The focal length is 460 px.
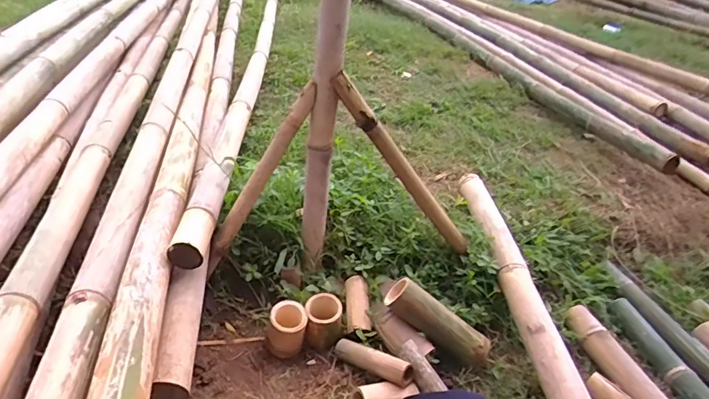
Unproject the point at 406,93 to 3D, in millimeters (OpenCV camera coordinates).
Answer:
(231, -476, 2036)

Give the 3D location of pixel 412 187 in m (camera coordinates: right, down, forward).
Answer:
(0.135, -0.029, 1.063)

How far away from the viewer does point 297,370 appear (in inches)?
37.71

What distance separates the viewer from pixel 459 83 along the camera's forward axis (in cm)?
218.0

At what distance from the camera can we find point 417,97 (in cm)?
201.6

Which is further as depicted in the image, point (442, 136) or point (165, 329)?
point (442, 136)

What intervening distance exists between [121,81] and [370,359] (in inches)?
53.59

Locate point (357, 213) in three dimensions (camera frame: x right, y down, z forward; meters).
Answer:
(0.008, 0.037, 1.224)

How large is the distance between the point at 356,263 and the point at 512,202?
1.884 ft

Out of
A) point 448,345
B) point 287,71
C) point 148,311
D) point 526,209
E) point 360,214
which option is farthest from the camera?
point 287,71

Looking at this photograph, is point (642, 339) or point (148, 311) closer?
point (148, 311)

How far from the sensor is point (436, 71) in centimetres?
231.3

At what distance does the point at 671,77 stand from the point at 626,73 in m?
0.333

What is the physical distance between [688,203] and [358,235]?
110.0 centimetres

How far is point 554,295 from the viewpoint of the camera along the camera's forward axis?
3.846 ft

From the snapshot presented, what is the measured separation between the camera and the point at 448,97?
6.694 feet

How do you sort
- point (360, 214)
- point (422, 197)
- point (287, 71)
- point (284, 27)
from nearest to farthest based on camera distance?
point (422, 197) → point (360, 214) → point (287, 71) → point (284, 27)

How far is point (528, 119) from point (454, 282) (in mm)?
1113

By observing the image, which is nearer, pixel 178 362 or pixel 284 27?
pixel 178 362

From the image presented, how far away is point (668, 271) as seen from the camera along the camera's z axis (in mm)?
1245

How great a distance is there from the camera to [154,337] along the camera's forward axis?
72.4cm

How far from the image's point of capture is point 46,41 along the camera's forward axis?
1.683 m

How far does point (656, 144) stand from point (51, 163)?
192.3 centimetres
